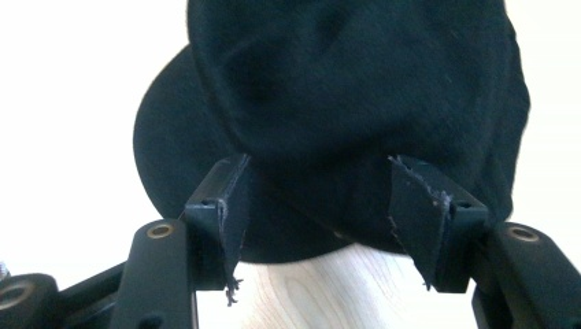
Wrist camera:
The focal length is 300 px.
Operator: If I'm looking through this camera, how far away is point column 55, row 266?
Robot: 17.0 cm
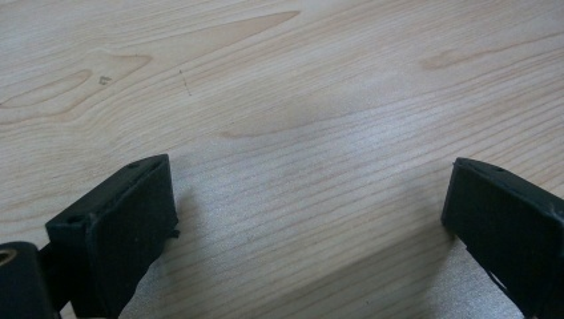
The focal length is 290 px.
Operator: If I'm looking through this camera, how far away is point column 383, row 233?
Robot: 7.9 cm
